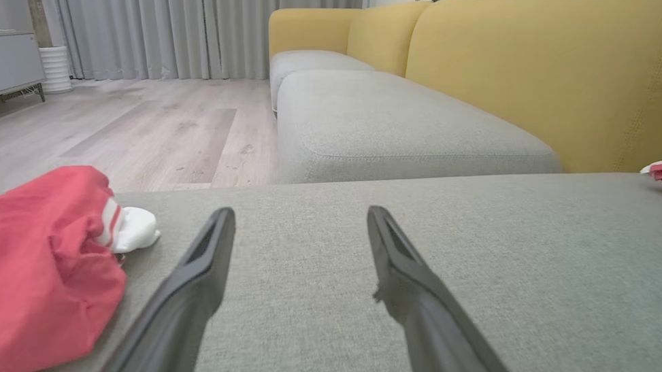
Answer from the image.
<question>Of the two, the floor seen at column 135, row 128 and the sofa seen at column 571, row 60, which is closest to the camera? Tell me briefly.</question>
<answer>Should be the sofa.</answer>
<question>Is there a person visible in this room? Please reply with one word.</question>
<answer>No</answer>
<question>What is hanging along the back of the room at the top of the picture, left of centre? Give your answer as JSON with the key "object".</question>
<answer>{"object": "curtain"}</answer>
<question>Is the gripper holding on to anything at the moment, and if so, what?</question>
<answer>No, the gripper is open with nothing between its fingers.</answer>
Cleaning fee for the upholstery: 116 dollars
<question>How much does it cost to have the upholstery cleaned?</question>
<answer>The upholstery cleaning fee is 116 dollars.</answer>
